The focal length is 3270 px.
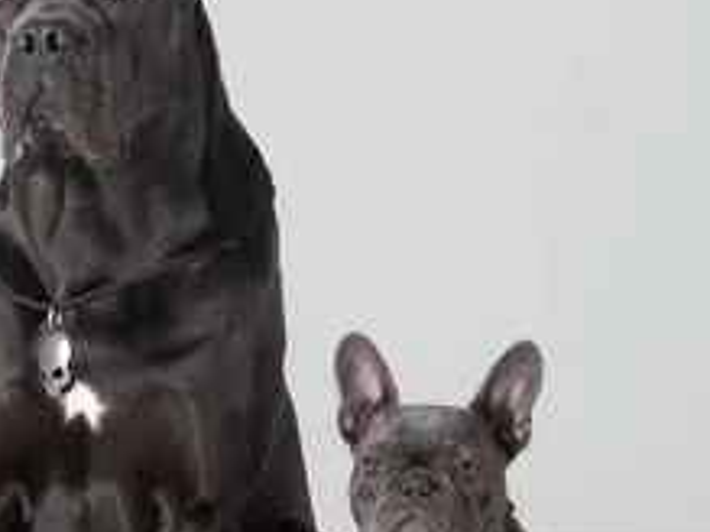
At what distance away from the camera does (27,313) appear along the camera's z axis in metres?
3.98

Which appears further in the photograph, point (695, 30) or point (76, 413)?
point (695, 30)

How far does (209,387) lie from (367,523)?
0.89 feet

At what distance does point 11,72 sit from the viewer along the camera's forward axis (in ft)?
12.5

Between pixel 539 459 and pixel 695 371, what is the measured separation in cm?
35

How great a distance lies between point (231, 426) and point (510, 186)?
248 centimetres

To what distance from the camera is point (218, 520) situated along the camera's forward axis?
3.95 meters

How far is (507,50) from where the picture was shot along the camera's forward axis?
21.0 ft

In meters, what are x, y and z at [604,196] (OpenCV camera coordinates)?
(0.49, -0.14, 6.37)

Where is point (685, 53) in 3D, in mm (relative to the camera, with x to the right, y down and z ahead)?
(645, -414, 6392)

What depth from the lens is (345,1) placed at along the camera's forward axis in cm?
636

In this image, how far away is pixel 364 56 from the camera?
6347mm

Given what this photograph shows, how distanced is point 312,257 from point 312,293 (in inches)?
2.8

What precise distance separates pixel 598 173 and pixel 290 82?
2.05ft

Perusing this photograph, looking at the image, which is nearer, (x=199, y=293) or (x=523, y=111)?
(x=199, y=293)

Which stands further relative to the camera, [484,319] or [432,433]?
[484,319]

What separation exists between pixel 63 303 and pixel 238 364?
225mm

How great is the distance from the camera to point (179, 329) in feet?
12.9

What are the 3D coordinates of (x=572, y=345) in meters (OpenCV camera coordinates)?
(0.42, 0.15, 6.35)

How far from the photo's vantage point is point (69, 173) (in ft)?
13.1

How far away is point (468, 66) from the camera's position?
638 centimetres
